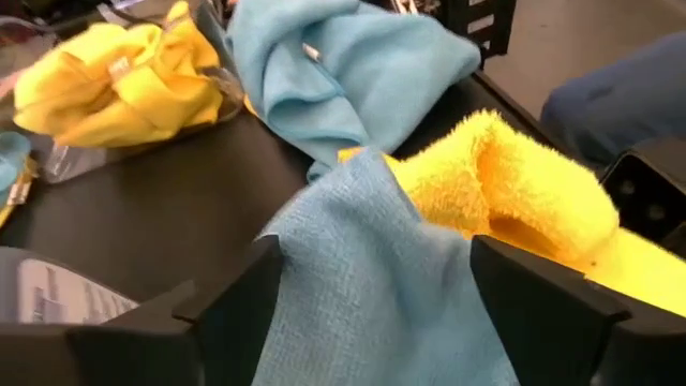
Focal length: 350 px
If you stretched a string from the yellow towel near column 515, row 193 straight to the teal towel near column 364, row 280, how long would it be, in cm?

7.7 cm

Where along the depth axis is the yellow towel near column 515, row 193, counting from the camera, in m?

0.143 m

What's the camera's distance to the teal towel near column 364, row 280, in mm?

111 mm

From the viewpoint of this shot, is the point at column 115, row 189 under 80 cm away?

yes

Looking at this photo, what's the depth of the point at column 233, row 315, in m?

0.072 m

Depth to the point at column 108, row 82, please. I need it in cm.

30.9 cm

